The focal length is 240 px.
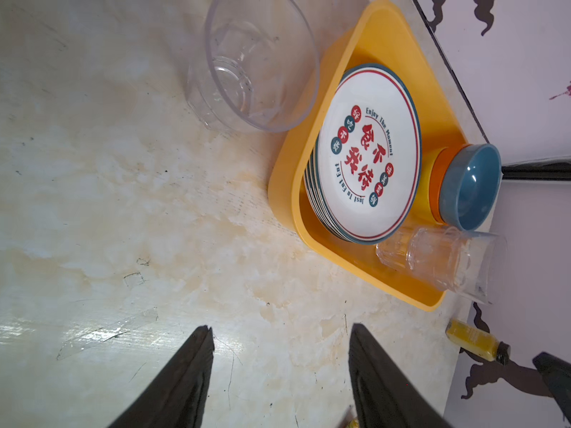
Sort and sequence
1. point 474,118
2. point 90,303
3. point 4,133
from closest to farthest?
point 4,133 < point 90,303 < point 474,118

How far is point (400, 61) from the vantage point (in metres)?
0.28

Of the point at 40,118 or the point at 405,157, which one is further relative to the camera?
the point at 405,157

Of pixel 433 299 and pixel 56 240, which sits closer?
pixel 56 240

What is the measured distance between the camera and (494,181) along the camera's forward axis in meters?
0.37

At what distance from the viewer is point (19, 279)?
15.8cm

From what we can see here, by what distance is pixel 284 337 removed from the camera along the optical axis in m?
0.30

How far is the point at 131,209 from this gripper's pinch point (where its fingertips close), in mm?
162

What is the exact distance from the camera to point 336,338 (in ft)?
1.19

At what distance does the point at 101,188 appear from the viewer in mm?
176

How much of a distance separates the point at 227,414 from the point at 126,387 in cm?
11.8

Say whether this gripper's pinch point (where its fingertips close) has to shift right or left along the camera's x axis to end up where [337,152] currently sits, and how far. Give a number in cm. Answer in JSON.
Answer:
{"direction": "right", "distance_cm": 6.4}

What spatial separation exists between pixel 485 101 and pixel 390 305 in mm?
505

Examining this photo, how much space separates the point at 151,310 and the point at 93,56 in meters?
0.19

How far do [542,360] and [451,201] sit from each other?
0.550ft

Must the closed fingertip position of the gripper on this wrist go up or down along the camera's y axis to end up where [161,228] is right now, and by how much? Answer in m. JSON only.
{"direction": "up", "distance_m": 0.036}

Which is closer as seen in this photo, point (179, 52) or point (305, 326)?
point (179, 52)

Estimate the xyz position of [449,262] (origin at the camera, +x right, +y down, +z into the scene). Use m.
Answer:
(0.200, 0.055, 0.301)

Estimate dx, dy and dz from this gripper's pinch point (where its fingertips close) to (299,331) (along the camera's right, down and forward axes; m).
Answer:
(0.023, 0.095, 0.222)

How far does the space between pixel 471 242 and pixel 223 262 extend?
29.0cm

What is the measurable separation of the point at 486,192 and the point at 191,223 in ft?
1.39

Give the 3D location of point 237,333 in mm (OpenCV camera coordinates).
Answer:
(-53, 121, 263)

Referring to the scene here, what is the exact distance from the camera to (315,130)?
197mm

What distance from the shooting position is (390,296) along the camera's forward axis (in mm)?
439

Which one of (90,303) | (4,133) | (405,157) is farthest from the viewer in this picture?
(405,157)

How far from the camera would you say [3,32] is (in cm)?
13.7

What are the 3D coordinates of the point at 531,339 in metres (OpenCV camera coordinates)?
(0.620, 0.295, 0.639)
